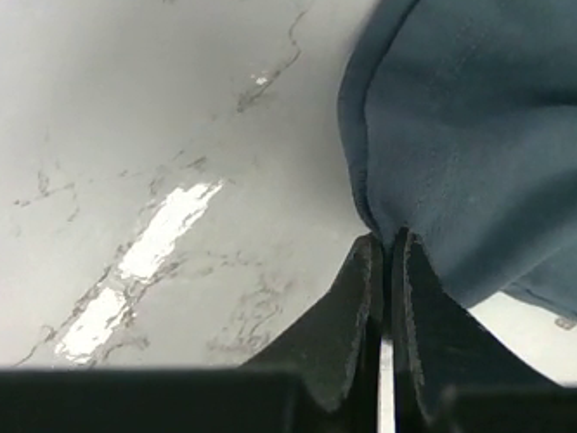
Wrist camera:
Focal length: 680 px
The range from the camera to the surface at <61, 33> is 6.0 inches.
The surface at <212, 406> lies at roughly 1.4 inches from the camera.
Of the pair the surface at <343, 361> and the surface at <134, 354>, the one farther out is the surface at <134, 354>.
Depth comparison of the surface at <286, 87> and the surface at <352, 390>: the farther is the surface at <286, 87>.
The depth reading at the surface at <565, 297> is 8.8 inches.
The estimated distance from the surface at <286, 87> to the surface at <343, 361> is 4.0 inches.
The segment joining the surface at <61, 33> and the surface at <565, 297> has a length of 6.9 inches.
